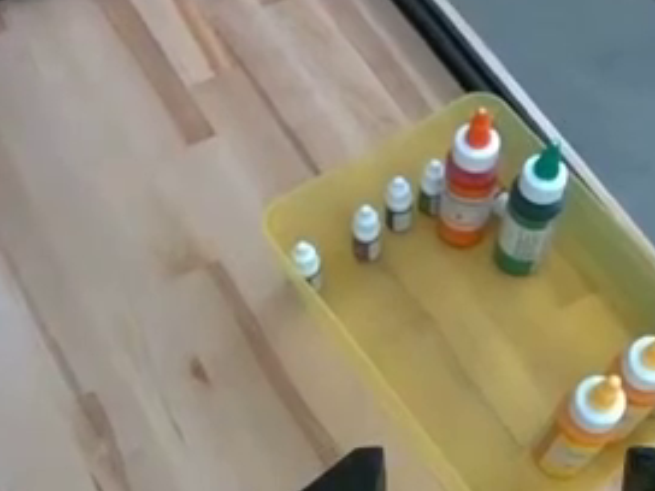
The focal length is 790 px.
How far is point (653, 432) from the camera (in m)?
0.47
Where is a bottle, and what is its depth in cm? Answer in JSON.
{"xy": [533, 208], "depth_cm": 47.8}
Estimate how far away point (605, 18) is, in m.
1.89
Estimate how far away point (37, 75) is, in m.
0.59
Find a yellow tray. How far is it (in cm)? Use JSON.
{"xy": [475, 340], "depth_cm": 52.4}
